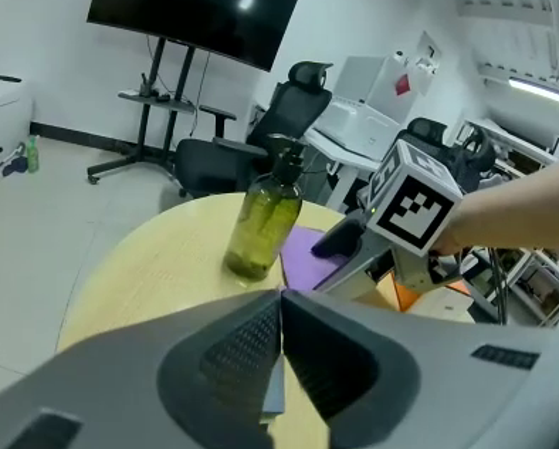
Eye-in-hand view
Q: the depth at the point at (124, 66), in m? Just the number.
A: 1.548
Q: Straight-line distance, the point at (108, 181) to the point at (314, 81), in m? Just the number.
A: 1.991
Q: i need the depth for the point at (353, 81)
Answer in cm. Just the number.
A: 231.1
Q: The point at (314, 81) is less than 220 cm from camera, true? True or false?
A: true
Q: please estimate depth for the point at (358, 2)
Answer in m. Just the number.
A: 1.869
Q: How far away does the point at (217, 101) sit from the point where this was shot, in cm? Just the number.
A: 213.1
